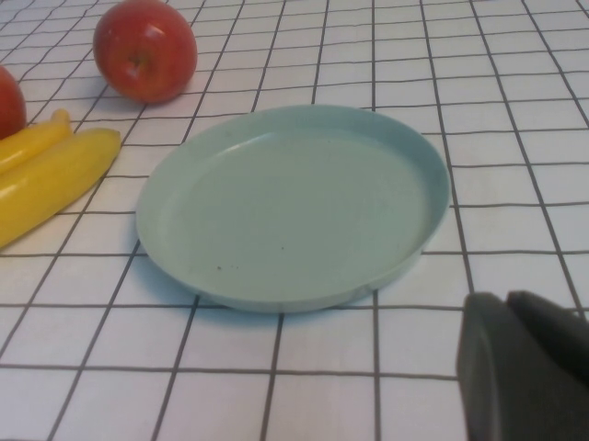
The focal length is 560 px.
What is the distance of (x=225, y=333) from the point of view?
28.9 centimetres

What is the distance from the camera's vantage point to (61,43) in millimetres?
611

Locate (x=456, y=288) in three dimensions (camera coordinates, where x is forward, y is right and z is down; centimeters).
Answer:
(29.5, 8.7, 3.0)

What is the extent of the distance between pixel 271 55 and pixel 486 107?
0.211 m

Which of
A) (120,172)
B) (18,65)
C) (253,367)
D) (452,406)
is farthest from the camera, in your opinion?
(18,65)

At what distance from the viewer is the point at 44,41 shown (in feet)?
2.039

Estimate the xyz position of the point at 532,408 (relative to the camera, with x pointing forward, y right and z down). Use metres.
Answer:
(0.078, 0.033, 0.024)

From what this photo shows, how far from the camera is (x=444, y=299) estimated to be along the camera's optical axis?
0.951 feet

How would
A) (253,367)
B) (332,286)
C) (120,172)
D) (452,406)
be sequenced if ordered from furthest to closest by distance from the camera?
(120,172) > (332,286) > (253,367) > (452,406)

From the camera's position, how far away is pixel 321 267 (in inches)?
12.30

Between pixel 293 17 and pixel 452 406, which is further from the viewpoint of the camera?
pixel 293 17

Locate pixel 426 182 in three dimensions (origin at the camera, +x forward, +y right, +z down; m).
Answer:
(0.350, 0.084, -0.031)

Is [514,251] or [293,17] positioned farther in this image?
[293,17]

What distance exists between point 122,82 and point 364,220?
0.776ft

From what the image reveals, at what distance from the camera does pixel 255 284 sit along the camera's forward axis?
1.011 feet

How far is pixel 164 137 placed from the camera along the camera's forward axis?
44.2 centimetres

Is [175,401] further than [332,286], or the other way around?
[332,286]

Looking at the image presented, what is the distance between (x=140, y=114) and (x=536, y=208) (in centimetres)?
31.7

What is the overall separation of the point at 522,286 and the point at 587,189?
0.317 feet

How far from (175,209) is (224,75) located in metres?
0.197

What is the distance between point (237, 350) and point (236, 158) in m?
0.165

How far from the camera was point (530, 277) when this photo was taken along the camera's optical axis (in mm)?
295

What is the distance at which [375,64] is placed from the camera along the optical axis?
1.629 ft
